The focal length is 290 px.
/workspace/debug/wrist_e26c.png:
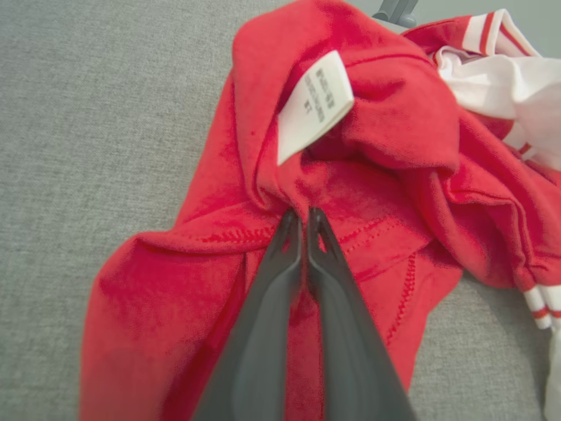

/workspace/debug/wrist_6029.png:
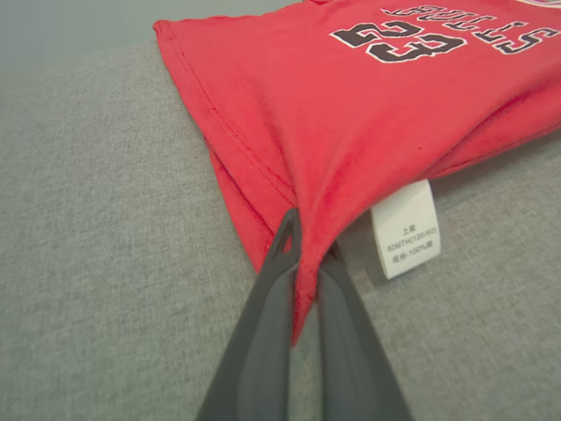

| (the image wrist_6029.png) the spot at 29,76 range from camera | 224 millimetres |
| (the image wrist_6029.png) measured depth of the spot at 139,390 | 101 millimetres |
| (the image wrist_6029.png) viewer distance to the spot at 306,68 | 175 millimetres |
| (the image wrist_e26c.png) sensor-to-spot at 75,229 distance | 106 millimetres |
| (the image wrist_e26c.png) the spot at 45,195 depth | 109 millimetres |
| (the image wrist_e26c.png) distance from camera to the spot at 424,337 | 116 millimetres |
